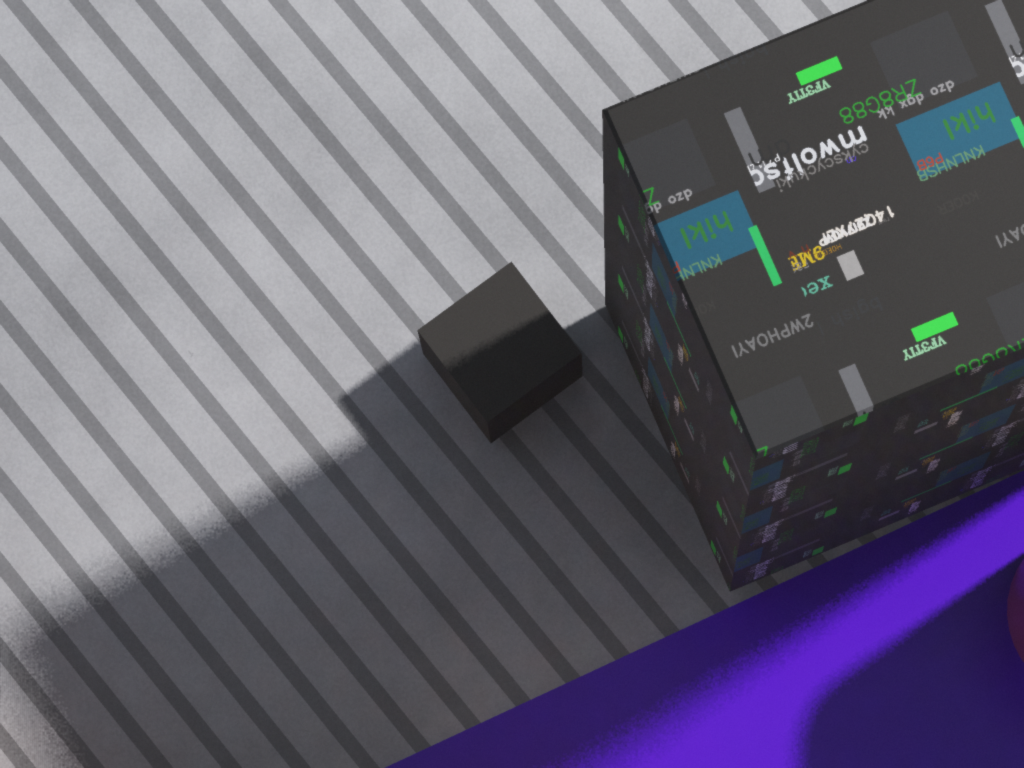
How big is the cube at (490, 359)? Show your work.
Physical size ~ 2.8 cm
Edge pixels: (451, 389), (551, 314)
Size in the image = sqrt((551 - 451)**2 + (389 - 314)**2) = 125 px
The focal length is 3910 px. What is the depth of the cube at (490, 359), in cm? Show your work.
Depth = focal length * physical size / size in the image = 3910 * 2.8 / 125 = 87.6 cm
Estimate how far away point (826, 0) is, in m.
0.914
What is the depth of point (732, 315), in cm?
72.4
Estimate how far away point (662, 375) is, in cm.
83.2
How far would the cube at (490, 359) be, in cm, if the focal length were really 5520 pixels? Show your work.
Depth = focal length * physical size / size in the image = 5520 * 2.8 / 125 = 123.6 cm
